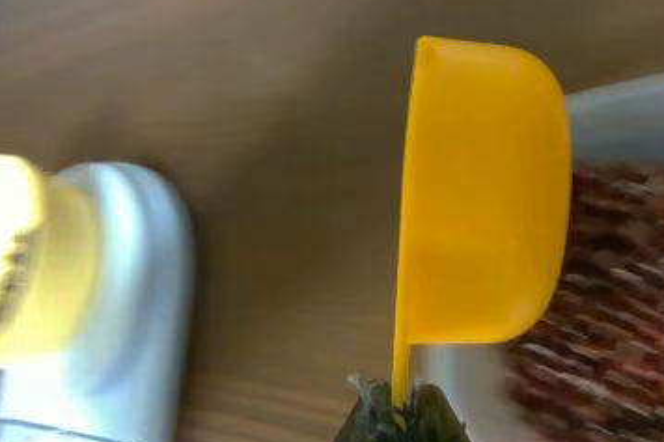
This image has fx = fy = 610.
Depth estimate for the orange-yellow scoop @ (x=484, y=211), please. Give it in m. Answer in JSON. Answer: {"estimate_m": 0.100}
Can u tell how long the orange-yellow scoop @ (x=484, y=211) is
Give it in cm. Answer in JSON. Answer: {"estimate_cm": 5.4}
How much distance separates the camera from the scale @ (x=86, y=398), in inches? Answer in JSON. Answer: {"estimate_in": 13.3}
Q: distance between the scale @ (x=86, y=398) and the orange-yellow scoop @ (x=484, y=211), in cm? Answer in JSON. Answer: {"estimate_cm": 32.8}
